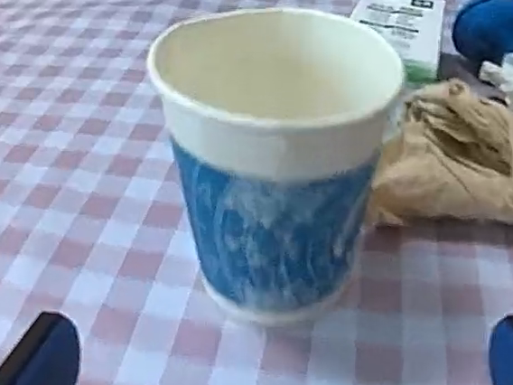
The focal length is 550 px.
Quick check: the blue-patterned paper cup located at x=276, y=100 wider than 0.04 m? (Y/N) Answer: Y
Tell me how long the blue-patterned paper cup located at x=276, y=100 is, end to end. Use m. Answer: close to 0.093 m
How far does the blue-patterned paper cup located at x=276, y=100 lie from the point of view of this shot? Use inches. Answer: The depth is 6.9 in.
